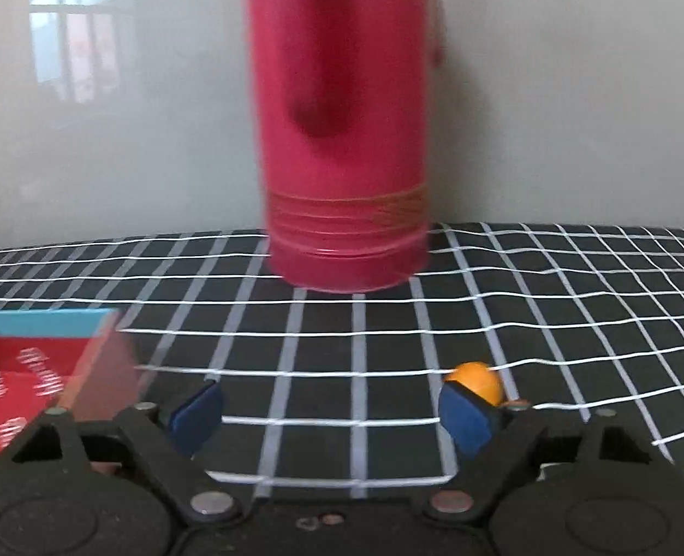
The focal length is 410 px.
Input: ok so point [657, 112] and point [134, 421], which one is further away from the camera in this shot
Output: point [657, 112]
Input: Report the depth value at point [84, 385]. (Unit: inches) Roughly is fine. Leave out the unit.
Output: 6
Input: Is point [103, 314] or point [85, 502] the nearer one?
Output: point [85, 502]
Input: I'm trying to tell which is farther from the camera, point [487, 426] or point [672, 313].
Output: point [672, 313]
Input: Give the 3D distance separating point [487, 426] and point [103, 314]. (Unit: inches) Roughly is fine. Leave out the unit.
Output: 8
